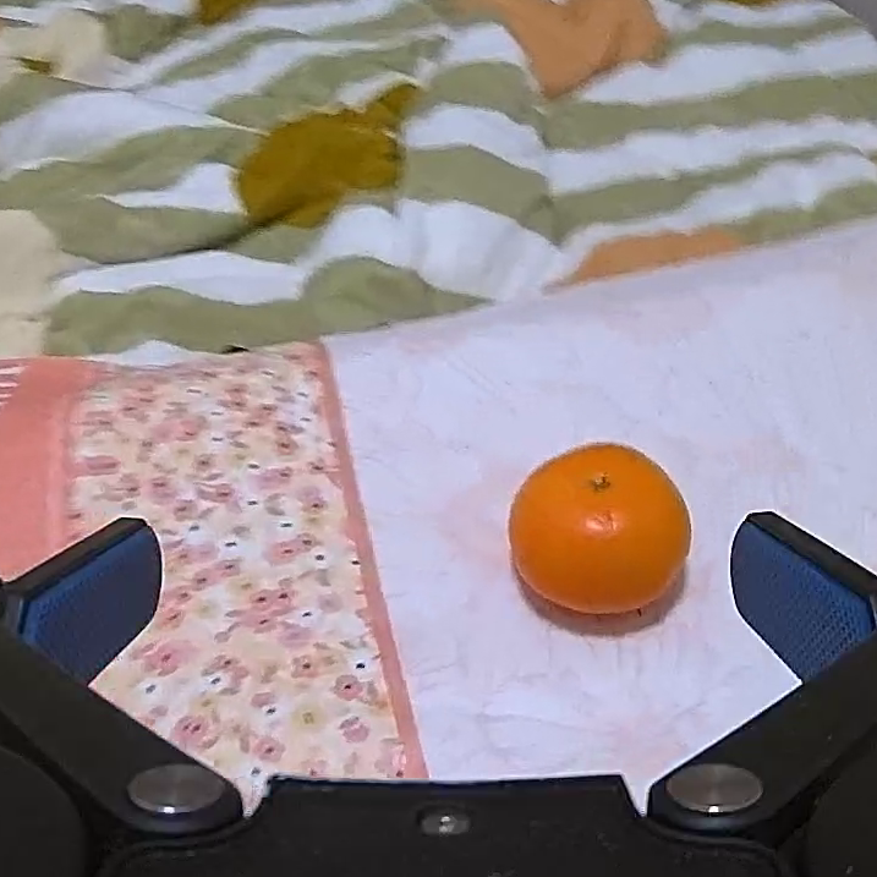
Q: Hit the pink flowered cloth at (x=230, y=506) sideways toward the farthest side edge of the frame. Which way is that, left or right?
A) right
B) left
A: A
Q: Would someone who claims the loose mandarin at (x=598, y=525) lies left of the image centre be mistaken?
A) no
B) yes
A: B
Q: If a grasp were aimed at the exact centre of this view, on which side of the gripper would the pink flowered cloth at (x=230, y=506) be, left or right?
A) left
B) right
A: A
